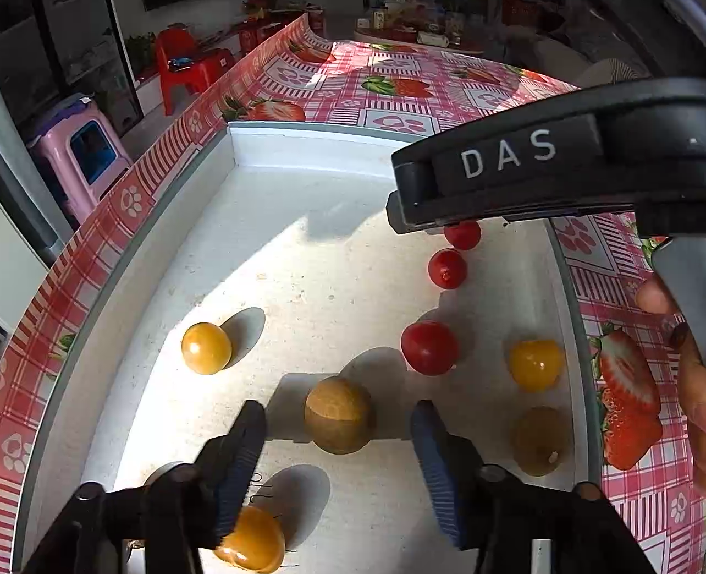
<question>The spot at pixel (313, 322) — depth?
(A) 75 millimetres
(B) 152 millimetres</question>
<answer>(B) 152 millimetres</answer>
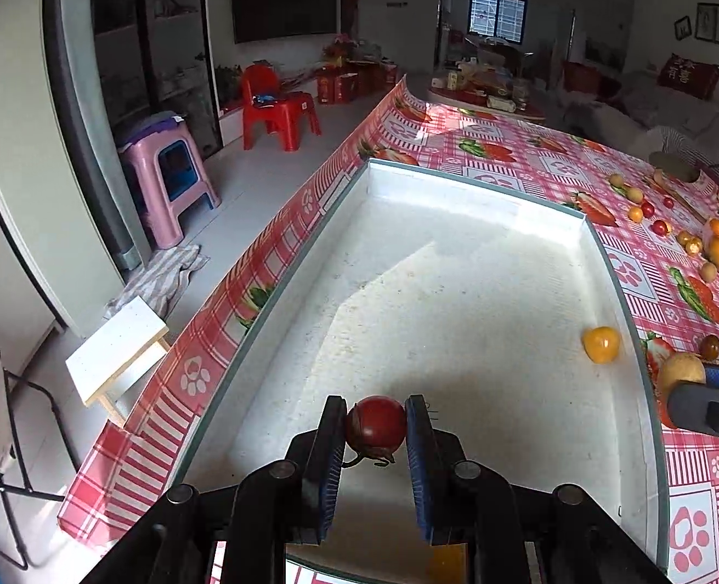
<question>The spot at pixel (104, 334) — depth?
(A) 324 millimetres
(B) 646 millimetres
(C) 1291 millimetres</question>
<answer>(B) 646 millimetres</answer>
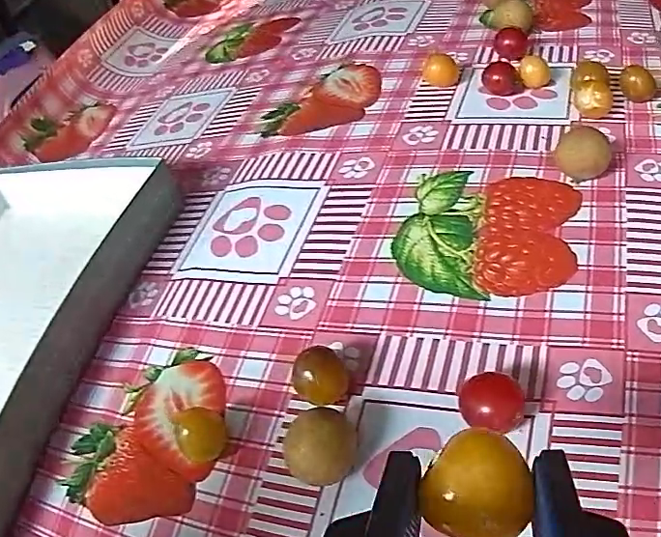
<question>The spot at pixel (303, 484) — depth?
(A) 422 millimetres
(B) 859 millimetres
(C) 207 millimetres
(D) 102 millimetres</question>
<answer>(C) 207 millimetres</answer>
